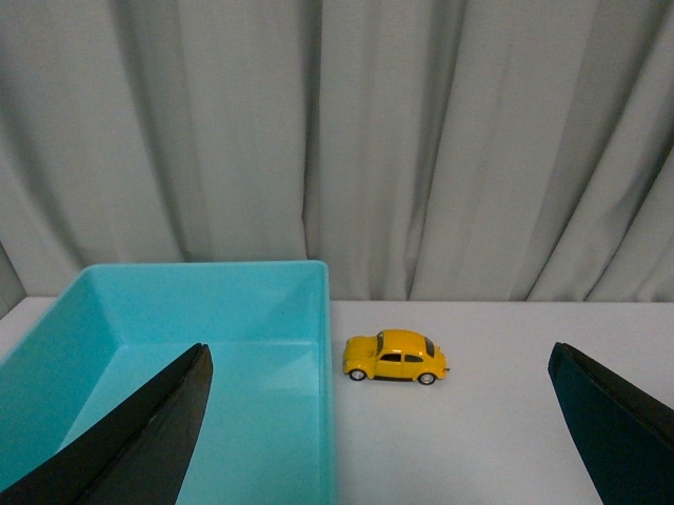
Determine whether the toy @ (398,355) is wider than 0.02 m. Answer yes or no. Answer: Yes.
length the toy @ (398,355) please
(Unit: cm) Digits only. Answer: 10.3
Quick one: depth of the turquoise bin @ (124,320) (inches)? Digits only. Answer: 17.7
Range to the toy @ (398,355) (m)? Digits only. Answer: 0.411
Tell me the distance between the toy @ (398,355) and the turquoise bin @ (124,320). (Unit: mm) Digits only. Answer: 292
